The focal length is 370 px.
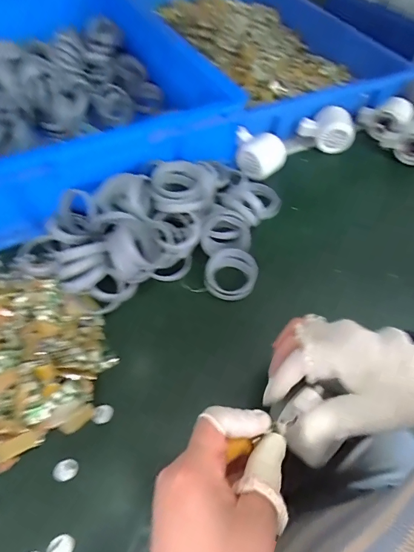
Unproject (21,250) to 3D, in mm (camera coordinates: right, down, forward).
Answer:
(-239, -32, 471)

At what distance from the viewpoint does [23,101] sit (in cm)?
62.4

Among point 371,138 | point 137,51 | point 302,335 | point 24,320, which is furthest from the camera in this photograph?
point 137,51

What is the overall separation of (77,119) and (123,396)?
1.564ft

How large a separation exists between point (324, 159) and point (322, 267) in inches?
8.36

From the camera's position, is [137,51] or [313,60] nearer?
[137,51]

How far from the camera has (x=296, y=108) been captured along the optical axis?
586 mm

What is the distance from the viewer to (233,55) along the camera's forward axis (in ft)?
2.39

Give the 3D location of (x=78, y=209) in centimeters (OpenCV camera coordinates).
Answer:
(-17.4, -9.0, 49.4)

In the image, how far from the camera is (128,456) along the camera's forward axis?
0.34m

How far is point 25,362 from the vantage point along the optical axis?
0.39 m

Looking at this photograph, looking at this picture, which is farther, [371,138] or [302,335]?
[371,138]

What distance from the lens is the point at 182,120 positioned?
47.8cm

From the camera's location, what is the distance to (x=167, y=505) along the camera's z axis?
20.9 centimetres

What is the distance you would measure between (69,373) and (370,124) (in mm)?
646

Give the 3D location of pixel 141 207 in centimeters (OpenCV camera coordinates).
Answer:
(-8.0, -8.3, 44.4)

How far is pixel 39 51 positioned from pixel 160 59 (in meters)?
0.22

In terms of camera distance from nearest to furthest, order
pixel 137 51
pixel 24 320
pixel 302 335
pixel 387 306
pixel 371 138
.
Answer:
pixel 302 335 → pixel 24 320 → pixel 387 306 → pixel 371 138 → pixel 137 51

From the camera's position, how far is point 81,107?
0.63m

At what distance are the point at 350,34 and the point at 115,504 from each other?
0.91 metres

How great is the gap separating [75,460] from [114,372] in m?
0.09

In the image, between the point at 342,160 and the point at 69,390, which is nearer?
the point at 69,390

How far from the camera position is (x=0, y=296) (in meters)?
0.42
